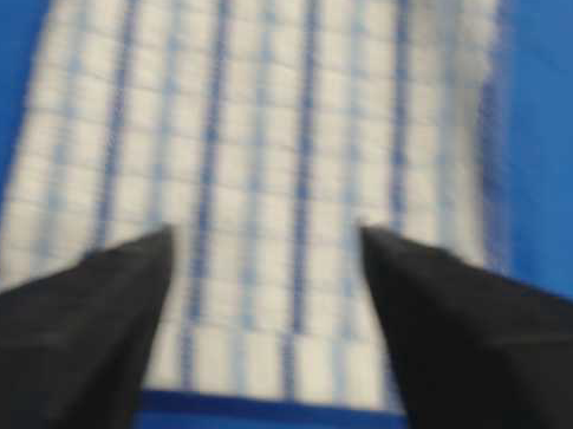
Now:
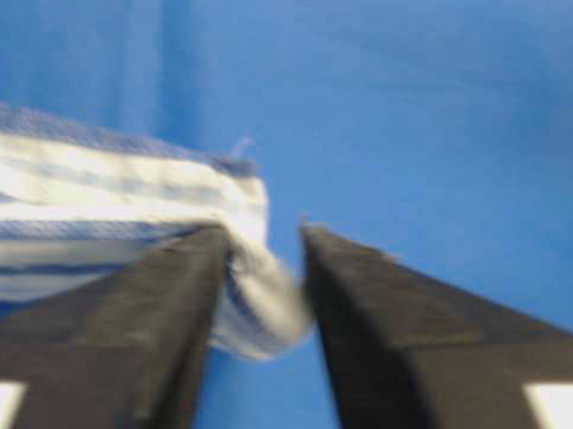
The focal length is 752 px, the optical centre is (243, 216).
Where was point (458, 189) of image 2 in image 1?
out of view
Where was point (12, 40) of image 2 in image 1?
out of view
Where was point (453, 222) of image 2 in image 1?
out of view
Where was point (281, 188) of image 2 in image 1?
out of view
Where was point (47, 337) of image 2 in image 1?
on the gripper
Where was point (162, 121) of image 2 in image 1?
out of view
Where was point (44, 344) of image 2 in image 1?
on the gripper
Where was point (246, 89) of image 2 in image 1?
out of view
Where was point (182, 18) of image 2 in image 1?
out of view
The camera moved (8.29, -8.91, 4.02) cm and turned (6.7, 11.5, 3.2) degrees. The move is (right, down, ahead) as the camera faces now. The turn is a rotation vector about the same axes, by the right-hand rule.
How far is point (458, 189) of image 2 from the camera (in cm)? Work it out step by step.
In image 1: out of view, so can't triangulate
Depth ≈ 29.1 cm
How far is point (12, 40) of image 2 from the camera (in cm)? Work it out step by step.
In image 1: out of view, so can't triangulate
Depth ≈ 26.4 cm
